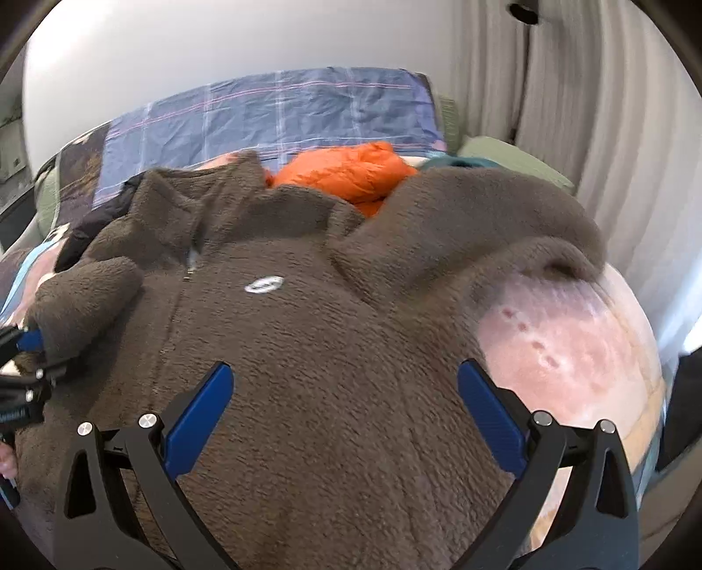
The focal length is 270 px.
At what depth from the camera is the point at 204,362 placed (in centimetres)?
19.4

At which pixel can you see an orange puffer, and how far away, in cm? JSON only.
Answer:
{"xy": [346, 175], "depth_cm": 34.9}

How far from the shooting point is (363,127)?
3.289 ft

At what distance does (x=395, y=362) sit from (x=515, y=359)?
99 millimetres

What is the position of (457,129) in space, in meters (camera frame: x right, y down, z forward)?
(0.588, -0.852, 1.198)

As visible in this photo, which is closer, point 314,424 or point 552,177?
point 314,424

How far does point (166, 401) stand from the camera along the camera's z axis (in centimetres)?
16.5

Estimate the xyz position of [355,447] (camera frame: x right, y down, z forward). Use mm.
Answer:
(4, 97, 143)

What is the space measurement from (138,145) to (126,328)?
1.070 m

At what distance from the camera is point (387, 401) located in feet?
0.536

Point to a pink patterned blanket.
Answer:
(570,350)

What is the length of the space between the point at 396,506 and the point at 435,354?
0.106 meters

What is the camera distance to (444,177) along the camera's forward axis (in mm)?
264

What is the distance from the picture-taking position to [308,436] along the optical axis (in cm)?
15.2

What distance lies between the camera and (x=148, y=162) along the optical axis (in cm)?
79.5

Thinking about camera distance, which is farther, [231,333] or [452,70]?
[452,70]

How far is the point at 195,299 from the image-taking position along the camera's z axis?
25.2cm

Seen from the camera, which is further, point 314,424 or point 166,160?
point 166,160

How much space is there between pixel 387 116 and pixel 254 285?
1092 millimetres
